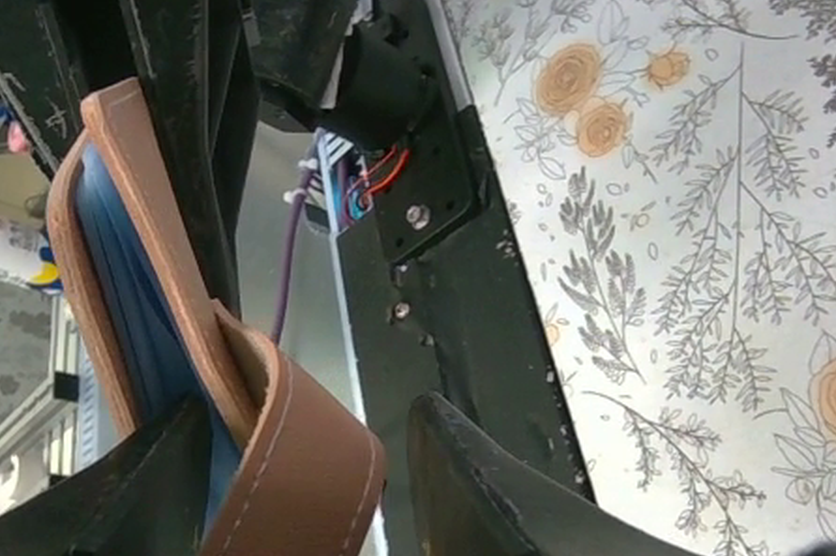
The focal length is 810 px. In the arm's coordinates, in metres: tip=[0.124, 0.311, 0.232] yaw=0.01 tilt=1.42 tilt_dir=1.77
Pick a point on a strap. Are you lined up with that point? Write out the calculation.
Strap: pixel (289, 526)
Where the gripper would land, going straight down: (307, 402)
Offset right in the picture ≈ 0.019 m (as if seen from straight overhead; perspective puts the point's pixel left of the landing spot)
Offset up in the picture ≈ -0.027 m
Picture right, in the arm's axes = (cos(yaw), sin(yaw)) = (cos(0.01), sin(0.01)) = (1.000, 0.010)
Picture up, in the arm's axes = (-sin(yaw), cos(yaw)) = (-0.010, 1.000)
Move = offset right * picture right + offset up * picture up = 0.019 * (1.000, 0.010) + (-0.027) * (-0.010, 1.000) = (0.019, -0.027) m
New position = tip + move = (0.124, 0.311) + (0.019, -0.027) = (0.143, 0.284) m
Length of the move = sqrt(0.019^2 + (-0.027)^2) = 0.033 m
Lined up (within 0.02 m)? 0.033 >= 0.02, so no
